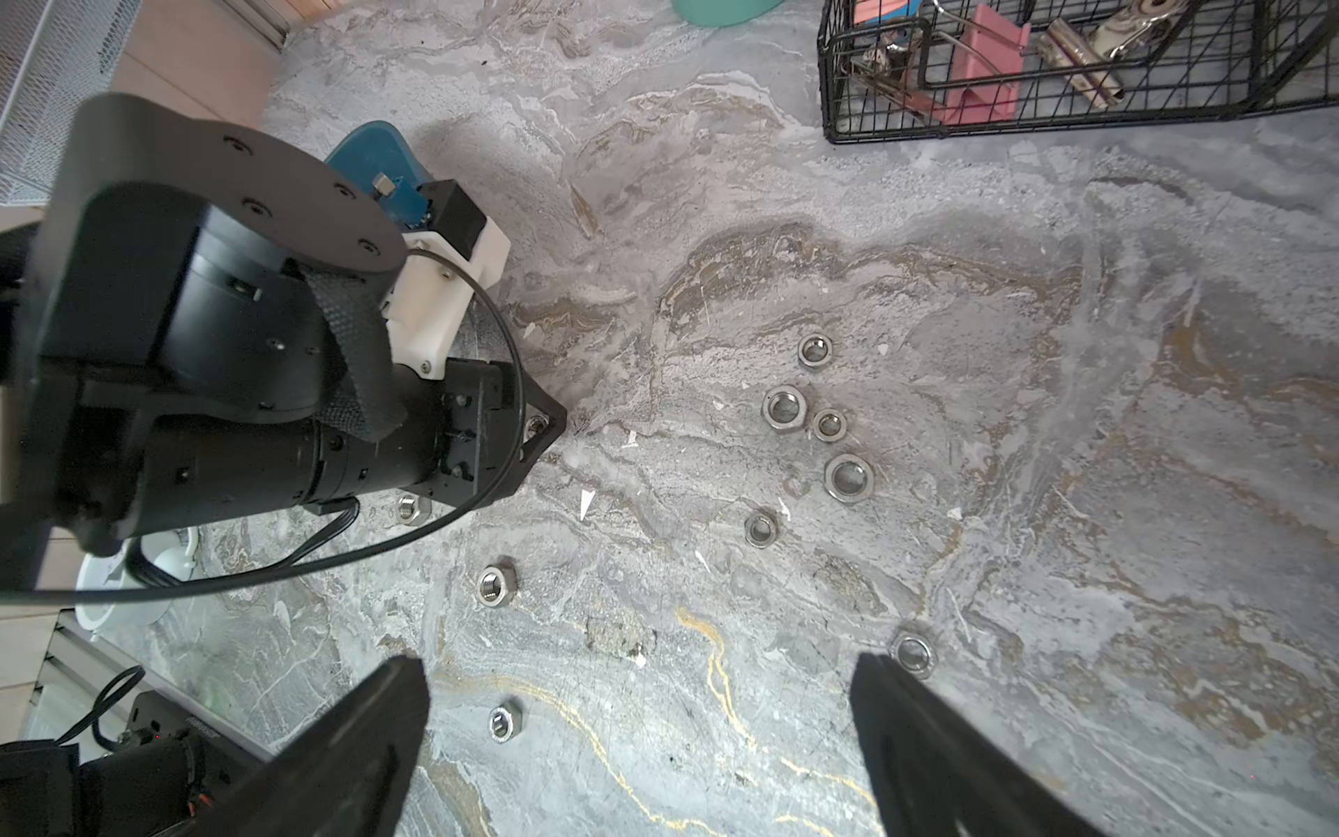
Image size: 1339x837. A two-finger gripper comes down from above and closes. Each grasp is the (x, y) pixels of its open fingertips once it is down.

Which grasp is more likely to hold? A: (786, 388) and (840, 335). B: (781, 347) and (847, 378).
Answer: B

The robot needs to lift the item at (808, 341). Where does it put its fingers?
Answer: [[778, 362], [853, 349]]

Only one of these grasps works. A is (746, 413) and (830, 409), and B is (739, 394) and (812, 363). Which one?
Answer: A

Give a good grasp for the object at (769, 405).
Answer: [[750, 430], [824, 395]]

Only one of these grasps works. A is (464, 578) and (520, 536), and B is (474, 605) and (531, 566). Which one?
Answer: B

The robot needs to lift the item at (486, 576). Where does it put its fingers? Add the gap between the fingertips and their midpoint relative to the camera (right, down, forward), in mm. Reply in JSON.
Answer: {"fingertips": [[500, 547], [504, 625]], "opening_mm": 48, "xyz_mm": [-96, 110, 320]}

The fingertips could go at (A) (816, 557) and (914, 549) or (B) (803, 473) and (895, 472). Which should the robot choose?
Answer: B

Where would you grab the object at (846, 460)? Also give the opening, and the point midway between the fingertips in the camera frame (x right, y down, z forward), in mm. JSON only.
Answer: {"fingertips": [[802, 470], [896, 491]], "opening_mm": 47, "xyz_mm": [110, 34, 251]}

